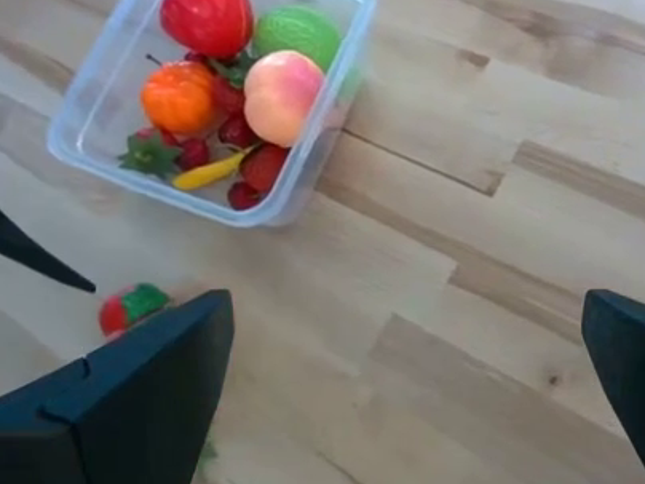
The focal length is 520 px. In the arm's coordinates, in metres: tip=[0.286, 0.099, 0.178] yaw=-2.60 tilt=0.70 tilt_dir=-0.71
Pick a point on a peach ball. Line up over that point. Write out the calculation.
Peach ball: pixel (283, 95)
Spot straight below the gripper: (480, 356)
Error right in the image ≈ -0.095 m
Error up in the image ≈ 0.137 m
Image right, in the arm's axes = (cos(yaw), sin(yaw)) = (cos(-2.60), sin(-2.60)) = (-0.857, -0.516)
Image up, in the arm's axes = (-sin(yaw), cos(yaw)) = (0.516, -0.857)
Move = error right · image right + error up · image up = -0.095 · (-0.857, -0.516) + 0.137 · (0.516, -0.857) = (0.152, -0.068) m
New position = tip + move = (0.286, 0.099) + (0.152, -0.068) = (0.438, 0.031) m
Distance to move = √(0.152² + (-0.068)²) = 0.167 m
Lined up already (within 0.02 m)? 0.167 ≥ 0.02, so no
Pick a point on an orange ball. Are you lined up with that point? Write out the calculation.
Orange ball: pixel (179, 98)
Spot straight below the gripper: (480, 356)
Error right in the image ≈ -0.179 m
Error up in the image ≈ 0.159 m
Image right, in the arm's axes = (cos(yaw), sin(yaw)) = (cos(-2.60), sin(-2.60)) = (-0.857, -0.516)
Image up, in the arm's axes = (-sin(yaw), cos(yaw)) = (0.516, -0.857)
Move = error right · image right + error up · image up = -0.179 · (-0.857, -0.516) + 0.159 · (0.516, -0.857) = (0.235, -0.044) m
New position = tip + move = (0.286, 0.099) + (0.235, -0.044) = (0.521, 0.055) m
Distance to move = √(0.235² + (-0.044)²) = 0.239 m
Lined up (within 0.02 m)? 0.239 ≥ 0.02, so no
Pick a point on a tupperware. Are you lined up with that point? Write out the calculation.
Tupperware: pixel (90, 139)
Spot straight below the gripper: (480, 356)
Error right in the image ≈ -0.235 m
Error up in the image ≈ 0.133 m
Image right, in the arm's axes = (cos(yaw), sin(yaw)) = (cos(-2.60), sin(-2.60)) = (-0.857, -0.516)
Image up, in the arm's axes = (-sin(yaw), cos(yaw)) = (0.516, -0.857)
Move = error right · image right + error up · image up = -0.235 · (-0.857, -0.516) + 0.133 · (0.516, -0.857) = (0.270, 0.007) m
New position = tip + move = (0.286, 0.099) + (0.270, 0.007) = (0.556, 0.106) m
Distance to move = √(0.270² + 0.007²) = 0.270 m
Lined up (within 0.02 m)? 0.270 ≥ 0.02, so no
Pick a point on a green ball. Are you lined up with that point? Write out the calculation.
Green ball: pixel (300, 34)
Spot straight below the gripper: (480, 356)
Error right in the image ≈ -0.096 m
Error up in the image ≈ 0.192 m
Image right, in the arm's axes = (cos(yaw), sin(yaw)) = (cos(-2.60), sin(-2.60)) = (-0.857, -0.516)
Image up, in the arm's axes = (-sin(yaw), cos(yaw)) = (0.516, -0.857)
Move = error right · image right + error up · image up = -0.096 · (-0.857, -0.516) + 0.192 · (0.516, -0.857) = (0.181, -0.115) m
New position = tip + move = (0.286, 0.099) + (0.181, -0.115) = (0.467, -0.016) m
Distance to move = √(0.181² + (-0.115)²) = 0.214 m
Lined up (within 0.02 m)? 0.214 ≥ 0.02, so no
